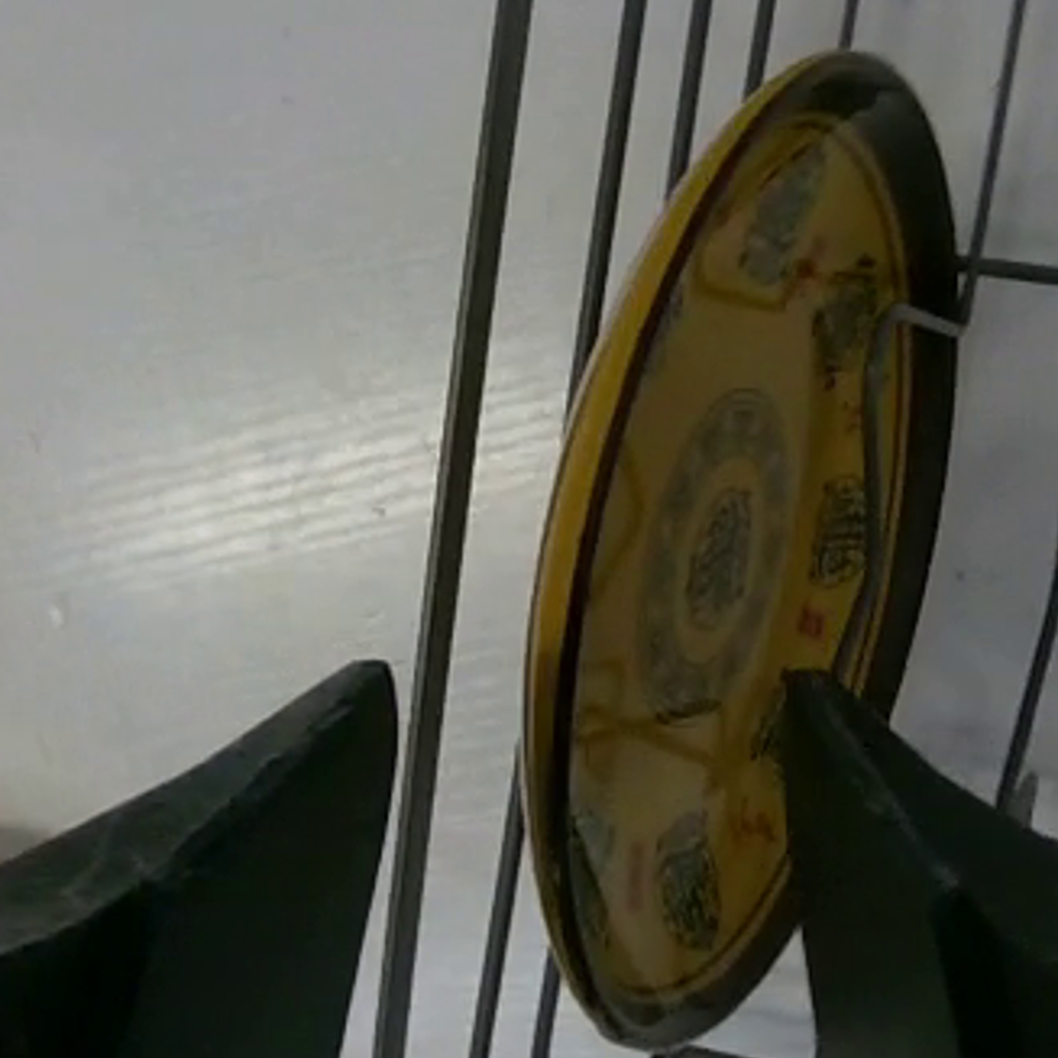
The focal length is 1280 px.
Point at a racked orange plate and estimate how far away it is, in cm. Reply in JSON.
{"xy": [710, 545], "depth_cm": 17.4}
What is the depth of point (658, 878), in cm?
17.2
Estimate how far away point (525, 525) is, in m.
0.28
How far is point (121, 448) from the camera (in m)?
0.30
